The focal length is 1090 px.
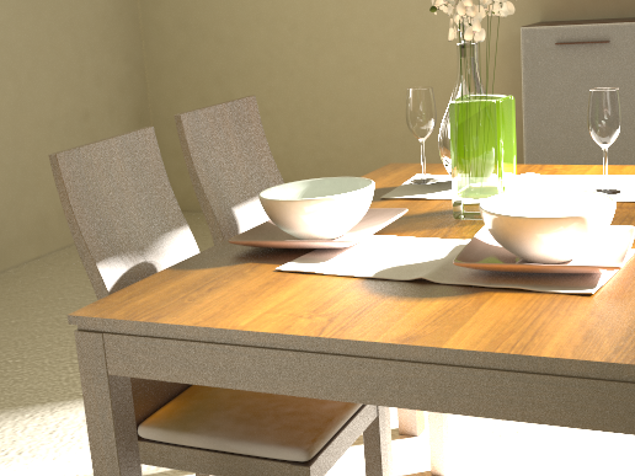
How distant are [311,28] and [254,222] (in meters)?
3.34

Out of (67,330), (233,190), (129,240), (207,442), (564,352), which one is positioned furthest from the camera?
(67,330)

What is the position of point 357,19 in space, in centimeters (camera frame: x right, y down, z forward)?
(21, -115, 576)

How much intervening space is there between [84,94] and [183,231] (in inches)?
148

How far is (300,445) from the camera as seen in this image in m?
2.01

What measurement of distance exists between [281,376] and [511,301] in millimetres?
380

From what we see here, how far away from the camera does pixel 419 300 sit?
1756 millimetres

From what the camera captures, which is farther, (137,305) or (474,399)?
(137,305)

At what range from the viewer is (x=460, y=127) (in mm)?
2240

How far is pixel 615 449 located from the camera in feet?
9.73

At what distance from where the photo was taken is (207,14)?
615 centimetres

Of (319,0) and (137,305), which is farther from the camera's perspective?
(319,0)

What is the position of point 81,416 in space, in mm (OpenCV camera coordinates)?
(-752, 570, 3490)

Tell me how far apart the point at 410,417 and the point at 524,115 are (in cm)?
238

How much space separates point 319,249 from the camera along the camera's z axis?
213cm

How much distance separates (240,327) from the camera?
1686 millimetres

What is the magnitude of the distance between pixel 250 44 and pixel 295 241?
417 cm

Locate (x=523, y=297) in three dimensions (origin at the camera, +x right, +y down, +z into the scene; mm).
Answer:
(329, 94, 1735)

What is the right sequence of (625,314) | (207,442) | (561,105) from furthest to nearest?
1. (561,105)
2. (207,442)
3. (625,314)

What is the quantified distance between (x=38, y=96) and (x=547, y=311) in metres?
4.42

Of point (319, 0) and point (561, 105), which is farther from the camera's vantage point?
point (319, 0)

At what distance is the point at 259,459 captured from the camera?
2.04m

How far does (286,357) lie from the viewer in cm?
166
